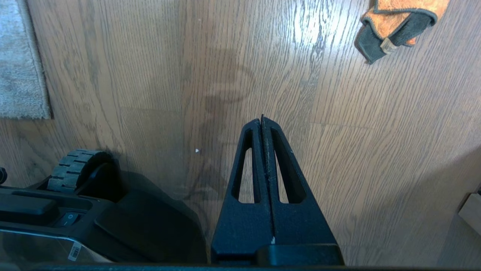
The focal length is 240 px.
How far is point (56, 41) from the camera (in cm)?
43.4
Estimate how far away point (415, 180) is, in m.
0.502
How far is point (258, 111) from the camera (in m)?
0.459
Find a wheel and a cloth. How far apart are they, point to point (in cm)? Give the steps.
Wheel: at (80, 162), depth ≈ 43.5 cm
Cloth: at (398, 19), depth ≈ 34.8 cm
Gap in the image plane ≈ 56.5 cm
Depth gap = 43.5 − 34.8 = 8.7 cm
Total distance = √(gap in the image plane² + depth gap²) = √(56.5² + 8.7²) = 57.2 cm
